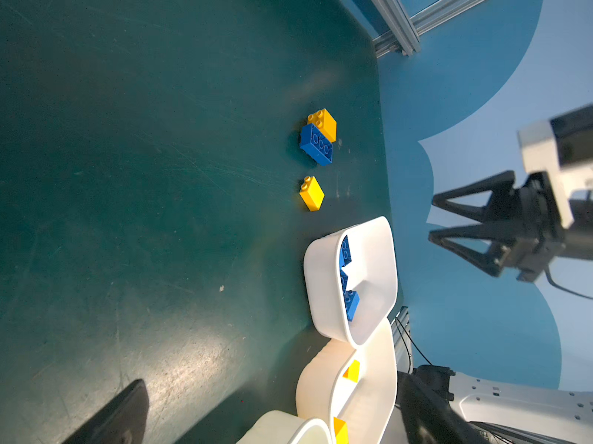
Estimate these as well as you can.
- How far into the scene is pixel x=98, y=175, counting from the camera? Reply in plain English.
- 0.17m, roughly.
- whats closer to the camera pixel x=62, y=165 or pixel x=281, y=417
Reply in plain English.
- Looks like pixel x=62, y=165.
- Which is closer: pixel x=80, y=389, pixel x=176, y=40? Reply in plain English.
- Pixel x=80, y=389 is nearer.
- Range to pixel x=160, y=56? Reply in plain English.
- It's roughly 0.22m from the lens.
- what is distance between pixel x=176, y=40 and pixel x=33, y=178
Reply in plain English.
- Roughly 0.17m in a straight line.
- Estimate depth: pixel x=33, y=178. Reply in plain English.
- Roughly 0.14m.
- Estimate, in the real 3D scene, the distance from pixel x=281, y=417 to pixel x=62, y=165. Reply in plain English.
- ~0.30m
